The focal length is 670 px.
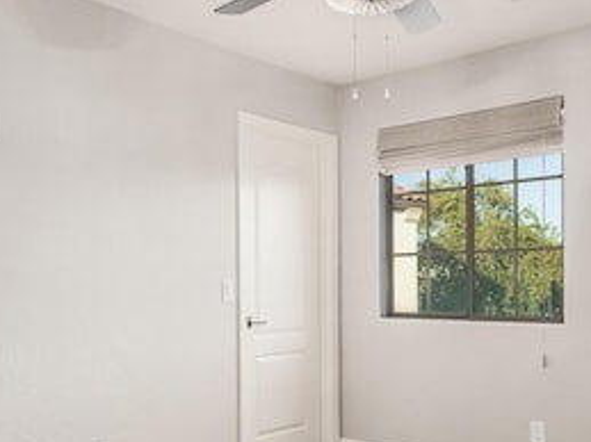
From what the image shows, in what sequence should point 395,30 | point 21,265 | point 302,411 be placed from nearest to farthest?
point 21,265 < point 395,30 < point 302,411

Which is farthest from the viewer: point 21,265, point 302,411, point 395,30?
point 302,411

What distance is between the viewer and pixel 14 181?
10.2 ft

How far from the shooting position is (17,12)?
10.5 feet

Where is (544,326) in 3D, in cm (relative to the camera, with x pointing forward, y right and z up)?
(357, 138, -59)

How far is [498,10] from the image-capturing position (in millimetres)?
3357

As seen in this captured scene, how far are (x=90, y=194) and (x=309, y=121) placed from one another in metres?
1.66

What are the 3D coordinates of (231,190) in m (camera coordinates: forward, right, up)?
(4.01, -0.36, 0.17)

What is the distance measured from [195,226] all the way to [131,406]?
3.37 feet

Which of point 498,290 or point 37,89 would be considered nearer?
point 37,89

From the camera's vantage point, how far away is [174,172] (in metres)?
3.73

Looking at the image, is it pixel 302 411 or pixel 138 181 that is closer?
pixel 138 181

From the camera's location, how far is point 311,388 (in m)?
4.46

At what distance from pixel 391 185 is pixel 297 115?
2.53 feet

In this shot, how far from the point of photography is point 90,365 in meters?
3.28

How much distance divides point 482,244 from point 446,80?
3.38 feet

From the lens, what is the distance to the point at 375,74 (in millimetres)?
4465

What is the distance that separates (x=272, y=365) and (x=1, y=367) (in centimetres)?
171

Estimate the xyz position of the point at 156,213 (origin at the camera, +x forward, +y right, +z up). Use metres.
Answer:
(3.62, -0.72, 0.03)

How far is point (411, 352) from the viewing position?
417cm

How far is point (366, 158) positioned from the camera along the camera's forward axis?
4531 mm

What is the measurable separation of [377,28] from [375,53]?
398 millimetres
